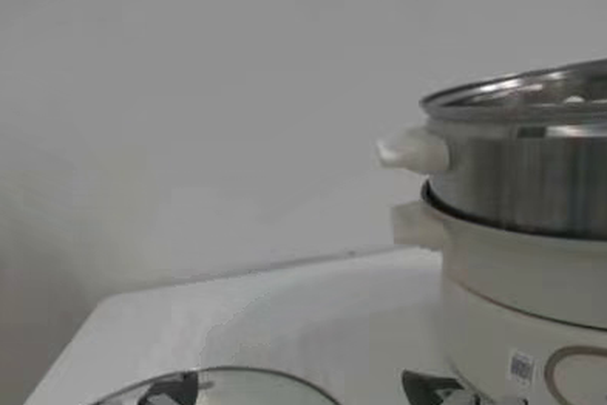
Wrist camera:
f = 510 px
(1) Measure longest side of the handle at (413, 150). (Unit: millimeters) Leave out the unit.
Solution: 49
